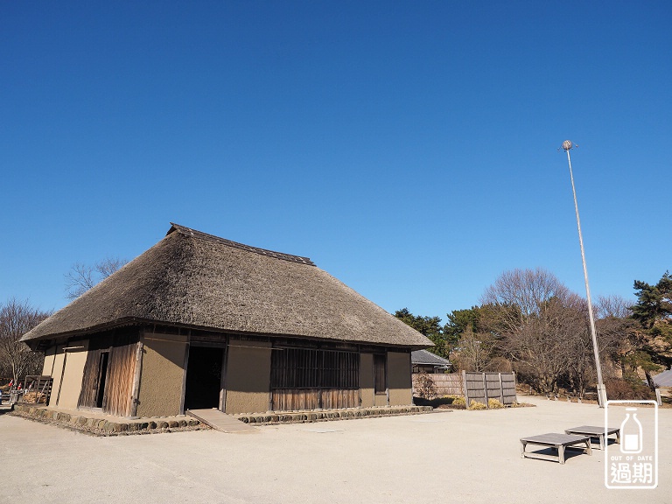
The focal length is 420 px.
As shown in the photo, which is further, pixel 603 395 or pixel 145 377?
pixel 603 395

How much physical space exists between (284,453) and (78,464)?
11.2ft

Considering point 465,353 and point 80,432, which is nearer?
point 80,432

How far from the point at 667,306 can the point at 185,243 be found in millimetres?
29501

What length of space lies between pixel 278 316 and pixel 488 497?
389 inches

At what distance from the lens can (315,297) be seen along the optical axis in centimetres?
1745

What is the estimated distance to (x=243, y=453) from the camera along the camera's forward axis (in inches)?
310

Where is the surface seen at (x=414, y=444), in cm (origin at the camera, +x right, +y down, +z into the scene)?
(175, 430, 937)

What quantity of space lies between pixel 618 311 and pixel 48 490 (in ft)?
137

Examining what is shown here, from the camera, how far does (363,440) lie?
9.83 m

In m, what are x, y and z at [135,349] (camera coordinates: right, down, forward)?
(-5.55, 2.69, 11.60)

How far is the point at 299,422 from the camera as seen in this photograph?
13.5m

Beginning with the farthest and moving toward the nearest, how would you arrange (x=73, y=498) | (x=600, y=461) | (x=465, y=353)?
(x=465, y=353), (x=600, y=461), (x=73, y=498)

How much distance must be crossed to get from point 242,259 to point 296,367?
5.10m

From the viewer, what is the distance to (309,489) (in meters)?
5.47

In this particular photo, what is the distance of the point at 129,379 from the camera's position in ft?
37.6

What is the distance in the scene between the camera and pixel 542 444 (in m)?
7.20

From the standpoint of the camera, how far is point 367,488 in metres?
5.57

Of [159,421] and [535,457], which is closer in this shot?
[535,457]

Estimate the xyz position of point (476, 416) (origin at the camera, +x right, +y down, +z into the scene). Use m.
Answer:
(5.48, 6.40, 16.39)

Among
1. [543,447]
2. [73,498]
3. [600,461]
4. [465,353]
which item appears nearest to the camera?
[73,498]

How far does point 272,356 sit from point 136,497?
922 cm

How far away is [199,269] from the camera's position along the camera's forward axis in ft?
47.2
